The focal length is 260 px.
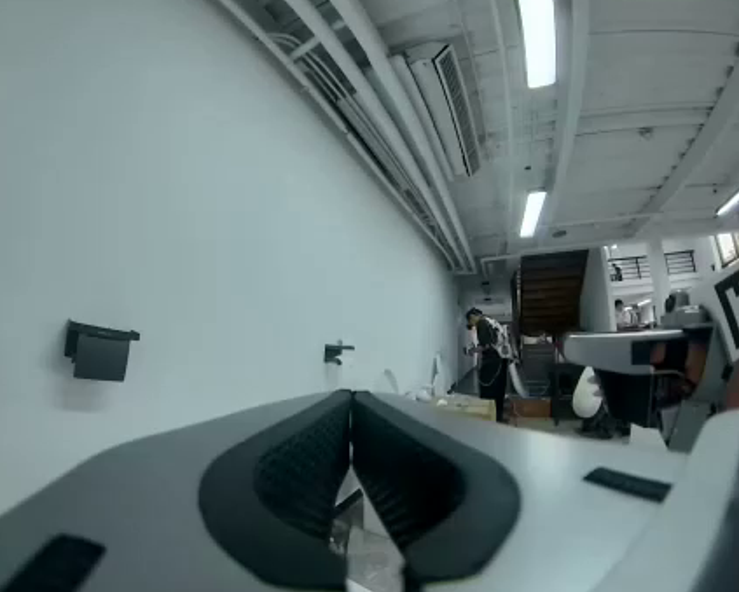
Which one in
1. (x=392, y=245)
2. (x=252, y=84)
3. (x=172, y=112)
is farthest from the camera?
(x=392, y=245)

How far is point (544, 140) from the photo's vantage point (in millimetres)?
1955

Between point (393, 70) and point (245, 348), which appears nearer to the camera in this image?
point (245, 348)

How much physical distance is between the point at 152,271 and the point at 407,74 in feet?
5.274

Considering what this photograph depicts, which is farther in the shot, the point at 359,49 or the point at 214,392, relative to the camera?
the point at 359,49

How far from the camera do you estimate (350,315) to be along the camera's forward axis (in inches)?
65.84

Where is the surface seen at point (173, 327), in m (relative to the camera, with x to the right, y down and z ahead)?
(-0.609, 0.113, 0.707)

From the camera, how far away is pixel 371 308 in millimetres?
1940

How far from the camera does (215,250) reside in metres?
0.846

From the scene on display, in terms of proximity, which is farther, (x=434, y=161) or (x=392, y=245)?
(x=392, y=245)

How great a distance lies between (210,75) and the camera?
0.741 m

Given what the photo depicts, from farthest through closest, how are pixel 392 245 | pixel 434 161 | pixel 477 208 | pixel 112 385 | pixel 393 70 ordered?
pixel 477 208, pixel 392 245, pixel 434 161, pixel 393 70, pixel 112 385

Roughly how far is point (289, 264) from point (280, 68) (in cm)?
111.0

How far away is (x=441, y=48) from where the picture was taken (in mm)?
1111

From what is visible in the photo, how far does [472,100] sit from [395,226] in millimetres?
1271

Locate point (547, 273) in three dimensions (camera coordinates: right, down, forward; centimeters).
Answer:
(340.0, -36.7, 459.1)

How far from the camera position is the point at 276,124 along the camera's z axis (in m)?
1.099

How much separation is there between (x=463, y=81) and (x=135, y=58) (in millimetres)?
1753

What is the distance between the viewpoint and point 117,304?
1.805 feet

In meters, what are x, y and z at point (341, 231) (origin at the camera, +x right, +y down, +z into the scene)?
(-0.173, -0.405, 1.612)

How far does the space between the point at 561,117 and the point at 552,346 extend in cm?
348.8

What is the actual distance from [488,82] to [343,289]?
1.776 m

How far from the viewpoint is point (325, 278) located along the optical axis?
1.451 m
